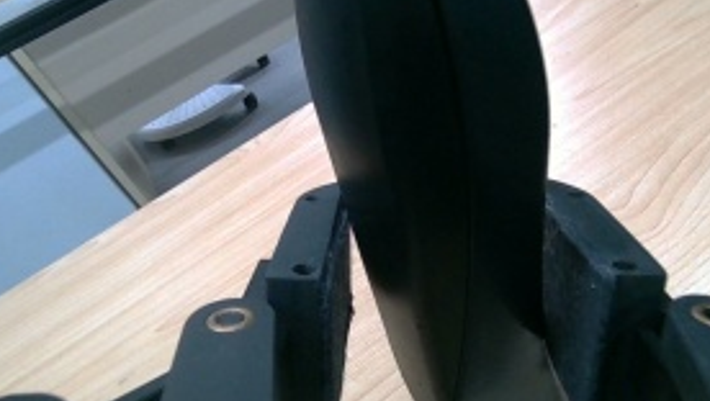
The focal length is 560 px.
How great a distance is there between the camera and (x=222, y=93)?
1.981 metres

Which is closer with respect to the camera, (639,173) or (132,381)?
(639,173)

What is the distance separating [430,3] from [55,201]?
153.2 cm

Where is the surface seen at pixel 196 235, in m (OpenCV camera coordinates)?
(-0.136, 0.030, 0.491)

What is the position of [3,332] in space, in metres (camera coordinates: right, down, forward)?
(-0.299, 0.113, 0.490)

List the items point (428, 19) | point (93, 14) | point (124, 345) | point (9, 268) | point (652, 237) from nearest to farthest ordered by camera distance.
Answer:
1. point (428, 19)
2. point (652, 237)
3. point (124, 345)
4. point (93, 14)
5. point (9, 268)

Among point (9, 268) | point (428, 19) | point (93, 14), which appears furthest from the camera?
point (9, 268)

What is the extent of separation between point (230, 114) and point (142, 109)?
0.609m

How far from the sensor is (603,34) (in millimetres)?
486

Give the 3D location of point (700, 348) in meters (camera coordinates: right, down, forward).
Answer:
(0.039, 0.017, 0.061)

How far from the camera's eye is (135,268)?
1.599 feet

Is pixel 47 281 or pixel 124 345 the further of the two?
pixel 47 281

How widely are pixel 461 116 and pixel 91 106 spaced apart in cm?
149.1

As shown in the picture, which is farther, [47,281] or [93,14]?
[93,14]

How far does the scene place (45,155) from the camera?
4.412 feet

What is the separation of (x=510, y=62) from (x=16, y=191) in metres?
1.518

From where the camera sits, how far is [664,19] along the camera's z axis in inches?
18.49

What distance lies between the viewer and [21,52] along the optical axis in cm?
126.2

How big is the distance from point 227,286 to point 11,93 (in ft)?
3.622

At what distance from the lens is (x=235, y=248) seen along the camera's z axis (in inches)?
17.96

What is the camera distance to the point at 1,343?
1.578ft

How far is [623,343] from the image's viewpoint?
72 mm

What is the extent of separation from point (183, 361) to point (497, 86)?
46 mm
